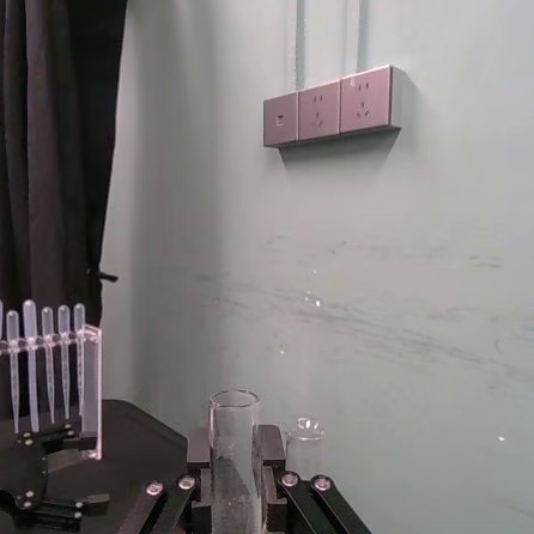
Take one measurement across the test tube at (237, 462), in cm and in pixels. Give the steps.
Real size ≈ 1.7 cm
Endpoints: (211, 464), (262, 462)
Size in the image = sqrt((262 - 211)^2 + (464 - 462)^2) = 51 px
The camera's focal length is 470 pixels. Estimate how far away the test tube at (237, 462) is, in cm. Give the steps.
Distance = focal length * real size / size in the image = 470 * 1.7 / 51 = 15.7 cm
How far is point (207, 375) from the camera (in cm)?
116.7
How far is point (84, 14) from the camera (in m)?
1.18
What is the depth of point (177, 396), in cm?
127.9
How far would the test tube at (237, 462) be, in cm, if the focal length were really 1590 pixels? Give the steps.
Distance = focal length * real size / size in the image = 1590 * 1.7 / 51 = 53.0 cm
